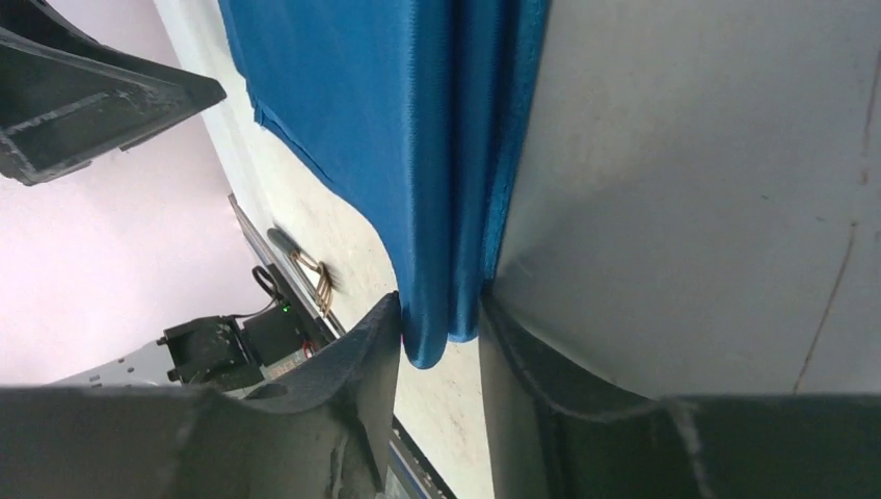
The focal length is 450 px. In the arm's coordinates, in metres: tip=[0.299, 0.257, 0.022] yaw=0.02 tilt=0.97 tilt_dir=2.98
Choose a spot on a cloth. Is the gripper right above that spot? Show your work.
Cloth: at (442, 114)
Spot straight below the gripper: (471, 283)
Offset right in the picture ≈ 0.003 m
Offset up in the picture ≈ 0.068 m
Picture right, in the arm's axes = (cos(yaw), sin(yaw)) = (cos(0.02), sin(0.02)) = (1.000, 0.020)
Picture up, in the arm's axes = (-sin(yaw), cos(yaw)) = (-0.020, 1.000)
Move = offset right × picture right + offset up × picture up = 0.003 × (1.000, 0.020) + 0.068 × (-0.020, 1.000) = (0.002, 0.068) m
Goal = tip + move = (0.299, 0.257) + (0.002, 0.068) = (0.301, 0.325) m
Distance to move = √(0.002² + 0.068²) = 0.068 m
Lined up (within 0.02 m)? 0.068 ≥ 0.02, so no
